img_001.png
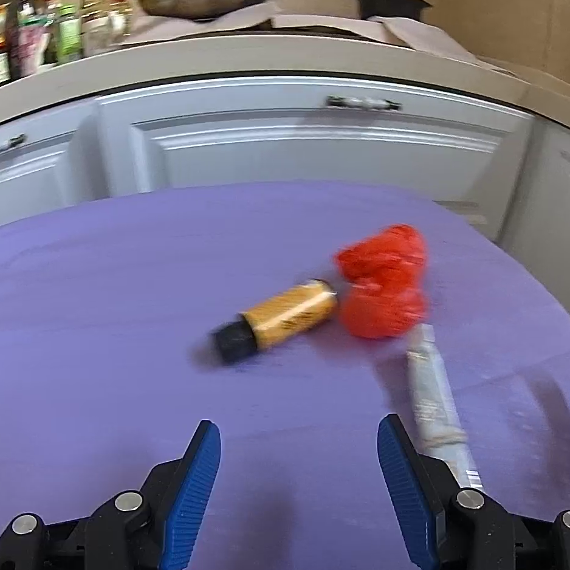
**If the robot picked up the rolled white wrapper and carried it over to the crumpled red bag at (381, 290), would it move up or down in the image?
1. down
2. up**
2.

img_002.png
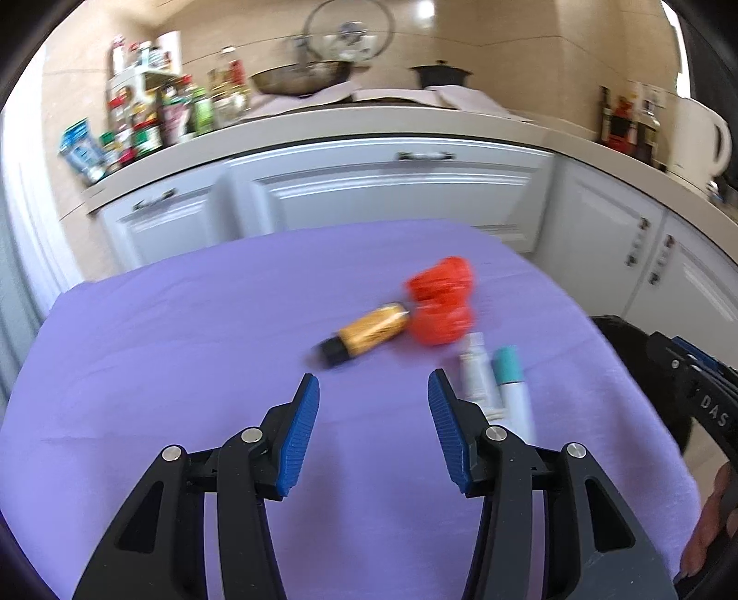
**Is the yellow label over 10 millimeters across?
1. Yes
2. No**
1.

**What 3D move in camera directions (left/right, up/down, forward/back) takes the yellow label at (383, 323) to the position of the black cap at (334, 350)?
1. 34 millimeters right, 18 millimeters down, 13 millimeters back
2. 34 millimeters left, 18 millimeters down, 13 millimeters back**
2.

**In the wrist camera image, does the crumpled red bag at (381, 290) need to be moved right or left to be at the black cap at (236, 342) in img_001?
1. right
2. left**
2.

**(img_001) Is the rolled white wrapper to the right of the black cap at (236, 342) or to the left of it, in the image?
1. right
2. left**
1.

